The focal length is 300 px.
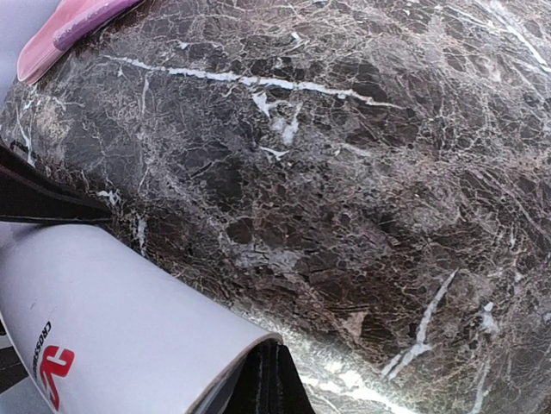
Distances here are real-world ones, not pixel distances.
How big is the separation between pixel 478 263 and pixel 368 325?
7.0 centimetres

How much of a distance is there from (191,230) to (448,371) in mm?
180

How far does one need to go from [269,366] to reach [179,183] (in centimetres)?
14.6

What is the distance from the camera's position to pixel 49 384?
5.5 centimetres

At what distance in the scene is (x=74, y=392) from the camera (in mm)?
52

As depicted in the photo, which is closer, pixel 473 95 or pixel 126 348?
pixel 126 348

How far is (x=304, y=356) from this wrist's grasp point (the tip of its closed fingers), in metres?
0.073

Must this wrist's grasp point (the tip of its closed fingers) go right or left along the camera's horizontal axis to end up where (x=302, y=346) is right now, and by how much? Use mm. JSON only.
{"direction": "right", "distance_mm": 20}

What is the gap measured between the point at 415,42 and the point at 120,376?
21.8 centimetres

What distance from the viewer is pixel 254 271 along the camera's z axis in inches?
6.70

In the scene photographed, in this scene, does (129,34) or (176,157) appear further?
(129,34)

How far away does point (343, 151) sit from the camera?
6.37 inches

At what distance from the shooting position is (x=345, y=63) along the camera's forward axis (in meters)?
0.167

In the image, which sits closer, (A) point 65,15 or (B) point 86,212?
(B) point 86,212

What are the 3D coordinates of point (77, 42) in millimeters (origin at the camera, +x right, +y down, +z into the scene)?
(-235, -203, 273)

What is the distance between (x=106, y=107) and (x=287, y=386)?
0.262 meters

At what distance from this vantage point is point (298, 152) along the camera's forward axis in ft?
0.558

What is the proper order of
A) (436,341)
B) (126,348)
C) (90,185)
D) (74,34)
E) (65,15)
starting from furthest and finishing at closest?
(65,15) → (74,34) → (90,185) → (436,341) → (126,348)

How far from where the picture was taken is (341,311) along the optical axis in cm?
15.2

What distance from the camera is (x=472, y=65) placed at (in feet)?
0.461

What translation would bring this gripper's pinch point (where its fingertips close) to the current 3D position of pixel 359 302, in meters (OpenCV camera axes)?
(0.050, -0.001, 0.056)

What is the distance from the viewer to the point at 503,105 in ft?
0.435

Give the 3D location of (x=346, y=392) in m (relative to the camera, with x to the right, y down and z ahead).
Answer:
(0.046, 0.107, 0.144)

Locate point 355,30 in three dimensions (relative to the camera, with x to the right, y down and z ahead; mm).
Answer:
(58, -118, 167)

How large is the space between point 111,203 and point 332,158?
171 mm

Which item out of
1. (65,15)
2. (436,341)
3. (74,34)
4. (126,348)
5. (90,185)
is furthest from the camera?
(65,15)

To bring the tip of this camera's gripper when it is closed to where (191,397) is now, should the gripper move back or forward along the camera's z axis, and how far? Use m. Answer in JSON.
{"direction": "back", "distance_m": 0.042}
